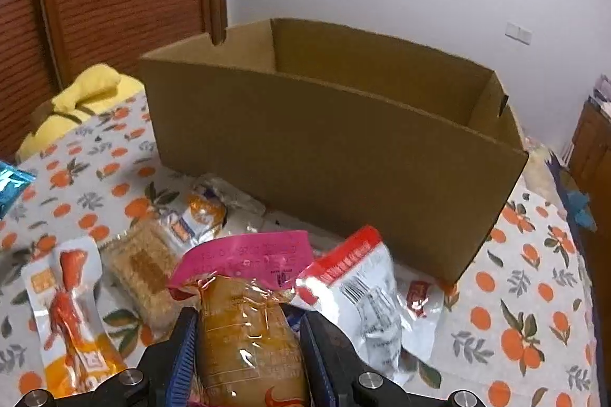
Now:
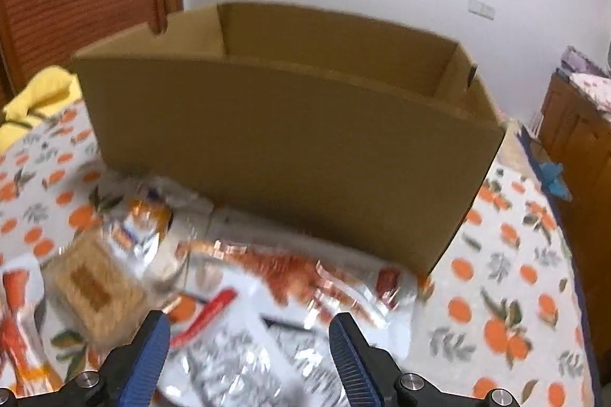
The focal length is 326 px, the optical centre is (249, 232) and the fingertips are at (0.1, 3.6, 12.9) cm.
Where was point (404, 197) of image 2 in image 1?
[438, 212]
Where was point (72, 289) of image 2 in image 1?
[130, 272]
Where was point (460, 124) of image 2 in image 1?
[489, 148]
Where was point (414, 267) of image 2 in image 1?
[442, 277]
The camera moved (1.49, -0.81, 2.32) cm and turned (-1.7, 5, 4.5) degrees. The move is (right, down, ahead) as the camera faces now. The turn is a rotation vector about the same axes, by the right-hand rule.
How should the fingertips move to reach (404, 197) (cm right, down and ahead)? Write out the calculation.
In image 1: (438, 212)
Lens distortion: too large to triangulate
Depth by eye ≈ 17.1 cm
Right of the camera ≈ 8.9 cm
Down from the camera ≈ -2.0 cm
Offset = (right, down, depth) − fingertips = (8.9, -2.0, 17.1) − (0.1, 3.6, 12.9) = (8.8, -5.6, 4.2) cm
Between the fingers? no
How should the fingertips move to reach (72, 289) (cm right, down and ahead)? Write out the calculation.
In image 1: (130, 272)
Lens distortion: too large to triangulate
Depth by eye ≈ 18.5 cm
Right of the camera ≈ -11.4 cm
Down from the camera ≈ 3.7 cm
Offset = (right, down, depth) − fingertips = (-11.4, 3.7, 18.5) − (0.1, 3.6, 12.9) = (-11.5, 0.1, 5.6) cm
Between the fingers? no
